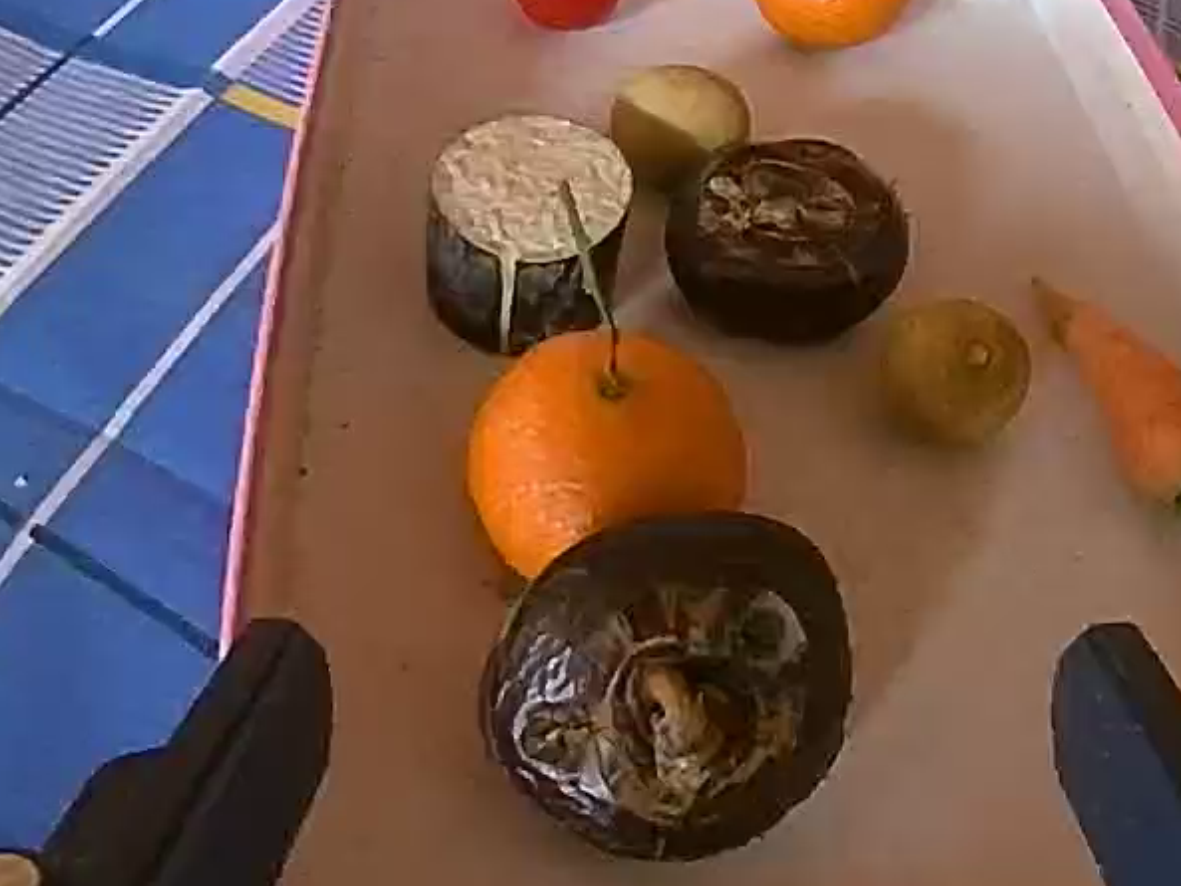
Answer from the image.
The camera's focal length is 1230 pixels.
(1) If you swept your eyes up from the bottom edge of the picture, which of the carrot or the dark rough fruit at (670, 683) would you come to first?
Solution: The dark rough fruit.
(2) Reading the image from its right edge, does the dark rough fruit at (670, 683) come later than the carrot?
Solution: Yes.
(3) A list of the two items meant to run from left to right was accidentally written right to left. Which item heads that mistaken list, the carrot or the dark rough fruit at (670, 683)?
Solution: The carrot.
